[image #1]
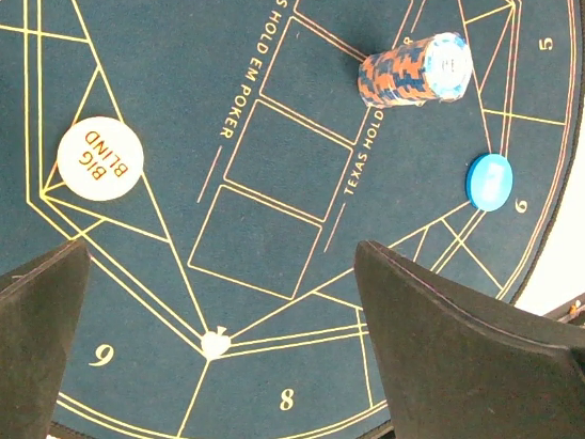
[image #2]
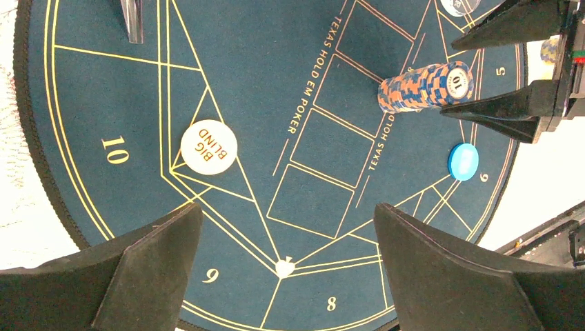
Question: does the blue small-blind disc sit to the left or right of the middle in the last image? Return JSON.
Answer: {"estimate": "right"}

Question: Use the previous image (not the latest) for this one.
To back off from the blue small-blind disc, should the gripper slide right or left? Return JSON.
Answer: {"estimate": "left"}

